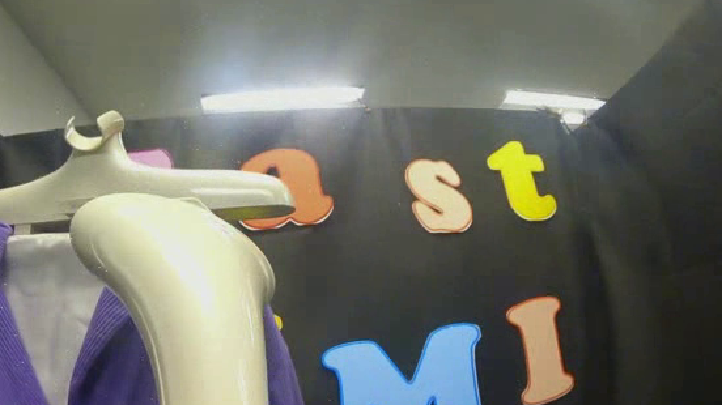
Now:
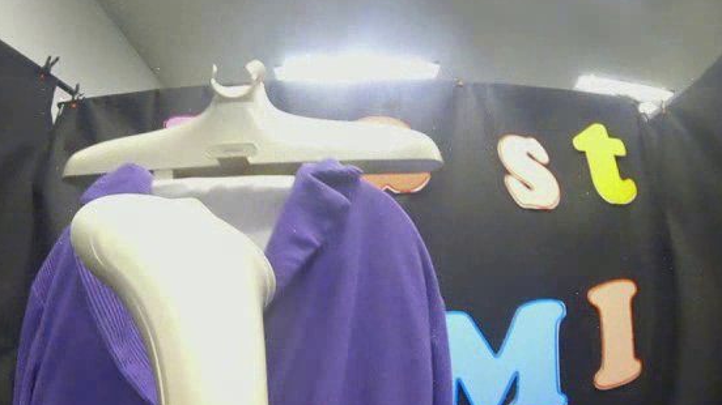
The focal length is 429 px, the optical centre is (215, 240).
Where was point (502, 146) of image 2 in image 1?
[410, 172]
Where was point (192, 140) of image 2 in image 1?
[49, 194]
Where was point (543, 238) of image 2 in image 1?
[455, 261]
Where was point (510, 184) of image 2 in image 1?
[418, 210]
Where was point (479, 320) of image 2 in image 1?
[388, 348]
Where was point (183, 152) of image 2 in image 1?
[39, 206]
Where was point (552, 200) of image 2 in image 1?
[464, 223]
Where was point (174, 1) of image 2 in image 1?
[99, 32]
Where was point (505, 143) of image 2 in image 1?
[413, 167]
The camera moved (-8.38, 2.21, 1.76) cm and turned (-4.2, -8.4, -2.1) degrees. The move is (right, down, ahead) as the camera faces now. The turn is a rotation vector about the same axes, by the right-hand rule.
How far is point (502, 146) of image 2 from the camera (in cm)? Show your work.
Same point in image 1: (410, 172)
Lens distortion: too large to triangulate
Depth ~ 90.2 cm
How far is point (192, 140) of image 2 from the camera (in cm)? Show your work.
Same point in image 1: (49, 194)
Lens distortion: too large to triangulate
Depth ~ 42.0 cm
